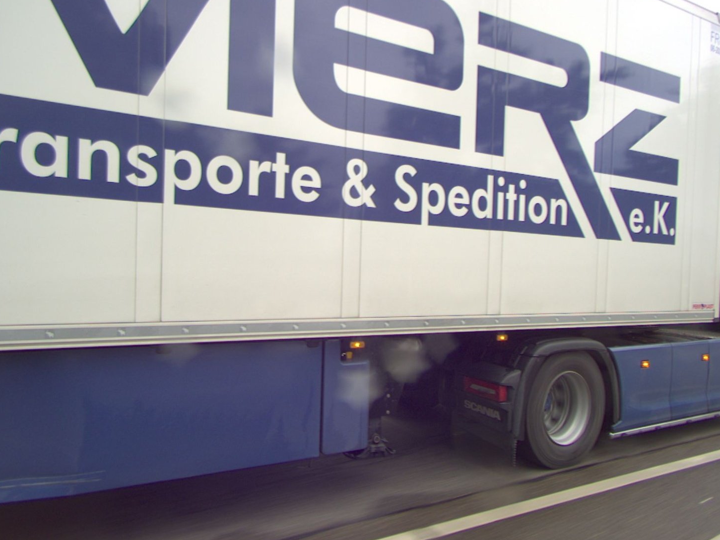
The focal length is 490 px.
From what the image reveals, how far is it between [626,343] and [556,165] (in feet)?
5.60

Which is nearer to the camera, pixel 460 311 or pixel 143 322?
pixel 143 322

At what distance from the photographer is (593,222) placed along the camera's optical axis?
4.22 m

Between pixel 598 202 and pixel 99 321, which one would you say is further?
pixel 598 202

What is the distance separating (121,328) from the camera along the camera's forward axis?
230cm

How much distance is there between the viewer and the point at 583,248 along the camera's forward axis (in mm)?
4141

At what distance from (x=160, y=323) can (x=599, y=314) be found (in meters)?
3.54

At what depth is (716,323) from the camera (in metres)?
5.45

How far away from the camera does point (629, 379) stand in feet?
14.9

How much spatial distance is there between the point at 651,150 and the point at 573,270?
141 centimetres

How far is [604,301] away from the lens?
4319mm

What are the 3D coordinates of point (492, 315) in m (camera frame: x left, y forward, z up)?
(-0.96, 3.66, -0.32)

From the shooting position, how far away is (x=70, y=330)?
86.8 inches

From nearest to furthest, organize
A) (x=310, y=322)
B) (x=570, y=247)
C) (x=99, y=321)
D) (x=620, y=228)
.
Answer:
(x=99, y=321) < (x=310, y=322) < (x=570, y=247) < (x=620, y=228)

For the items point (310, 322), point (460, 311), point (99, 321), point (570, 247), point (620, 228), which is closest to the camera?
point (99, 321)

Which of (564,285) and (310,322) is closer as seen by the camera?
(310,322)

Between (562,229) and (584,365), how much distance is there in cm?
113

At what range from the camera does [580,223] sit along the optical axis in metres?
4.12

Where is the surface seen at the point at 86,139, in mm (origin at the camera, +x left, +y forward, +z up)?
(1322, 2268, 608)

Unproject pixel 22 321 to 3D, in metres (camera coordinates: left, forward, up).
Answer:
(1.52, 2.07, -0.22)

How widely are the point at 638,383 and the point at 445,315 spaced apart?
2.35 meters

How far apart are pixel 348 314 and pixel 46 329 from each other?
1641mm

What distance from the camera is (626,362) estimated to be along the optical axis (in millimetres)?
4528
